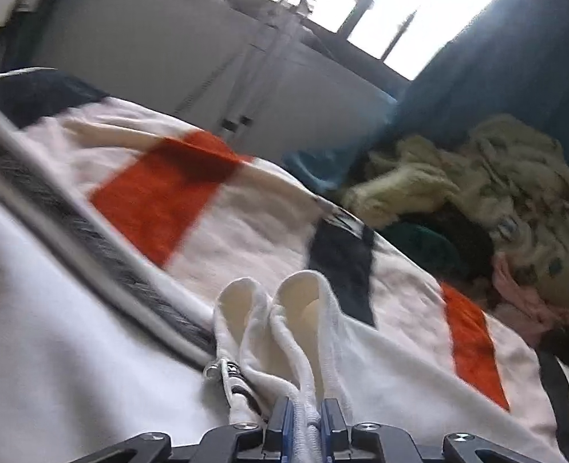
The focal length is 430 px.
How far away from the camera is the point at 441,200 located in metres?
1.293

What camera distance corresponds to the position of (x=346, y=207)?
133.3cm

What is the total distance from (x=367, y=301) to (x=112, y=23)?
1562 mm

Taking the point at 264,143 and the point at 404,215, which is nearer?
the point at 404,215

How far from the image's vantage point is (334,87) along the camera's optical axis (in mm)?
1575

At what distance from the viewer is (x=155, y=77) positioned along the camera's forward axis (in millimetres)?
1544

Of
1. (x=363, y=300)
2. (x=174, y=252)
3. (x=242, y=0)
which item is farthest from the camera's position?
(x=242, y=0)

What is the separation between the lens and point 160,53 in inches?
59.72

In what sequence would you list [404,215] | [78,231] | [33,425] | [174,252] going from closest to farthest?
[33,425] → [78,231] → [174,252] → [404,215]

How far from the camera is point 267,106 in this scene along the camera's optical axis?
62.45 inches

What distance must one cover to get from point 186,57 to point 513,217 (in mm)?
1312

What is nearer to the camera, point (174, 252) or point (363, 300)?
point (174, 252)

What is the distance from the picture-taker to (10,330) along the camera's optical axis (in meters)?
0.138

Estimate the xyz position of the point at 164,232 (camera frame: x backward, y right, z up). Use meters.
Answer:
(-0.353, -0.101, 0.001)

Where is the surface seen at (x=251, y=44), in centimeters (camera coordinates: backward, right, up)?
(-143.7, -12.2, 67.7)

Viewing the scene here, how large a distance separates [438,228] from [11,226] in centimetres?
125.0

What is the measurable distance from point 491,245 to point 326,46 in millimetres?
984

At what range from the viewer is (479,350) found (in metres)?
0.513

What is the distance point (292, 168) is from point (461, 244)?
1.985 ft

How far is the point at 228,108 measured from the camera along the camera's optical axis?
1552 millimetres

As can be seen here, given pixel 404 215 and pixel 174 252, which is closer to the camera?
pixel 174 252

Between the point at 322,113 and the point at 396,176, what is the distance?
0.454 m

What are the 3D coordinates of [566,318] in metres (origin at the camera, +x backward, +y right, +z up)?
(-1.248, 0.989, -0.267)
